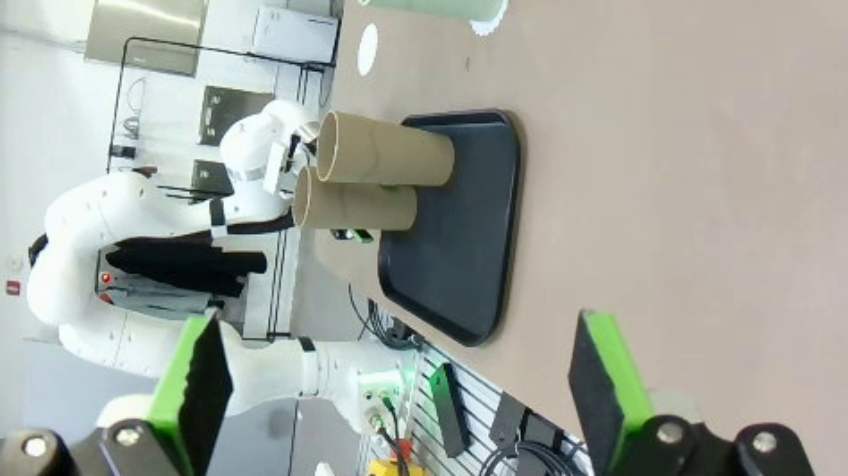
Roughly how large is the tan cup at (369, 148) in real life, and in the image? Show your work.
Actual size ~ 17.0 cm
Edge pixels: (318, 145), (454, 153)
Size in the image = sqrt((454 - 318)**2 + (153 - 145)**2) = 136 px
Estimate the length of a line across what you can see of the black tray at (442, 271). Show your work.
Actual size ~ 26.6 cm
Edge pixels: (436, 326), (462, 113)
Size in the image = sqrt((462 - 436)**2 + (326 - 113)**2) = 215 px
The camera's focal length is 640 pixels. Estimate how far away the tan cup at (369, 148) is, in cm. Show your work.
Distance = focal length * actual size / size in the image = 640 * 17.0 / 136 = 80.0 cm
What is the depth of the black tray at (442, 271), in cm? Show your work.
Distance = focal length * actual size / size in the image = 640 * 26.6 / 215 = 79.2 cm
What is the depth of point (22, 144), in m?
4.128
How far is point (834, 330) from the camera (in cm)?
30.1
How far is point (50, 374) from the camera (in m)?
3.936
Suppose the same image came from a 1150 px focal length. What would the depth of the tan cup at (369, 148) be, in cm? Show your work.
Distance = focal length * actual size / size in the image = 1150 * 17.0 / 136 = 143.8 cm
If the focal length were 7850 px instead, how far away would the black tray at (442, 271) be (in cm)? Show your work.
Distance = focal length * actual size / size in the image = 7850 * 26.6 / 215 = 971.2 cm
